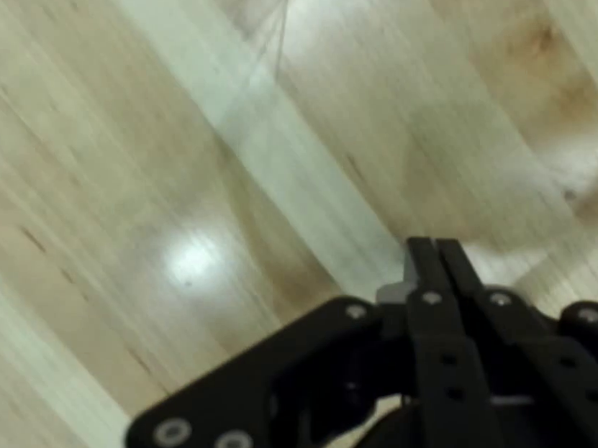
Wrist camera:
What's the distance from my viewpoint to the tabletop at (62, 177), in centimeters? Approx. 20.3 cm.
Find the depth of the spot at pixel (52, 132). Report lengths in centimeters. Approx. 19.8 cm.
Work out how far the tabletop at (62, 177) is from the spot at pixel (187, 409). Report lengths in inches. Approx. 5.5 in.
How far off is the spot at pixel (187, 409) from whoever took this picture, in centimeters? Approx. 9.0 cm.
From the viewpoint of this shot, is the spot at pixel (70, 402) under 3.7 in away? Nope.
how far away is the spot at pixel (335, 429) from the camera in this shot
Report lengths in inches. Approx. 4.5 in.
